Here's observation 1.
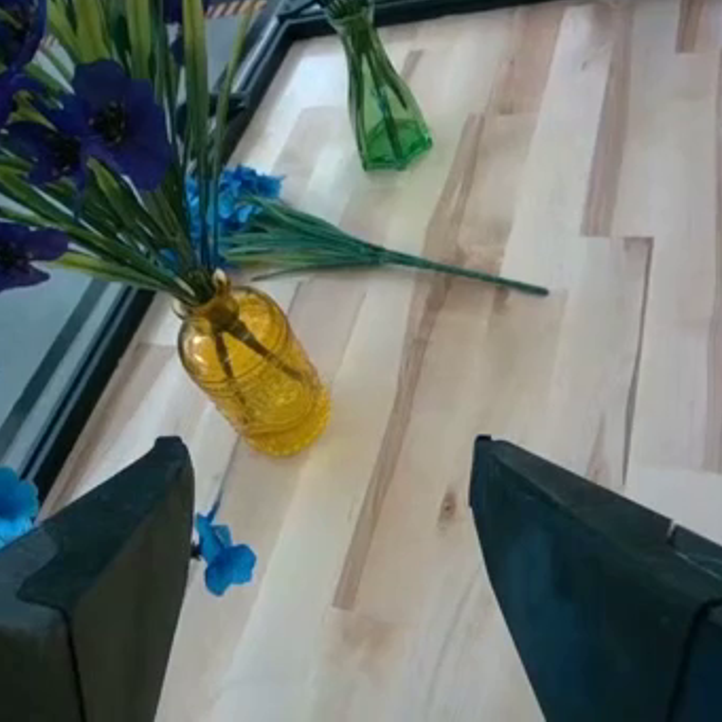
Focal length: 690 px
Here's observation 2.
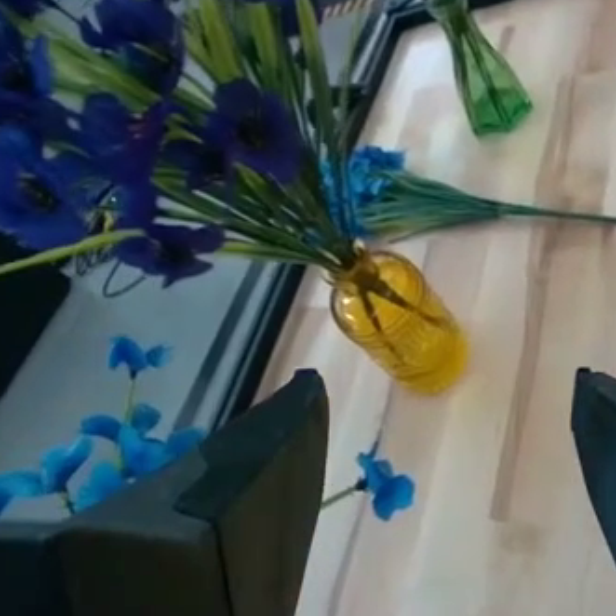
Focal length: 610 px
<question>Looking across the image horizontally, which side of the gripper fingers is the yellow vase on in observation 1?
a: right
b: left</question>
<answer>b</answer>
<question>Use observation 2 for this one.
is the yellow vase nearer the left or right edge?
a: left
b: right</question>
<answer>b</answer>
